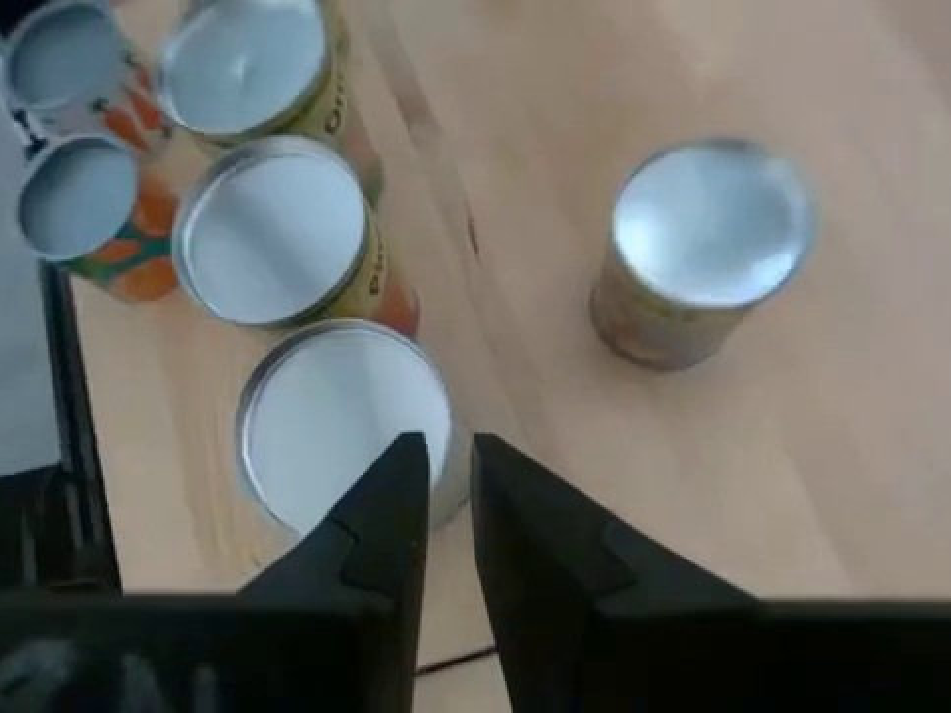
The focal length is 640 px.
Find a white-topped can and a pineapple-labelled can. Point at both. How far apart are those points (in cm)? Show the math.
White-topped can: at (343, 389), depth ≈ 19.6 cm
Pineapple-labelled can: at (98, 208), depth ≈ 28.3 cm
Gap across the image ≈ 13.8 cm
Depth gap = 28.3 − 19.6 = 8.7 cm
Total distance = √(gap across the image² + depth gap²) = √(13.8² + 8.7²) = 16.3 cm
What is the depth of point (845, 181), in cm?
31.6
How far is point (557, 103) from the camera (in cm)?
36.3
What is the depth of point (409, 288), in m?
0.287
